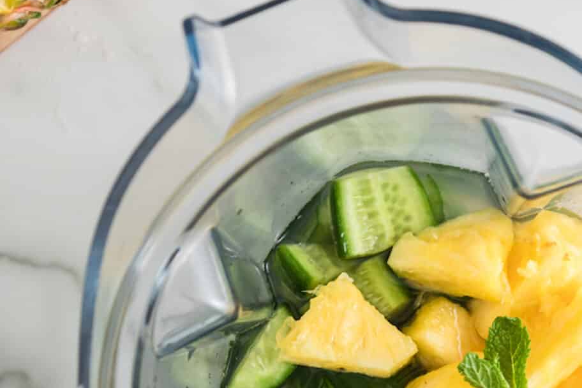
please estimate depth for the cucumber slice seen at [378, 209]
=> approximately 505 mm
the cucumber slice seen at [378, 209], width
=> approximately 28 mm
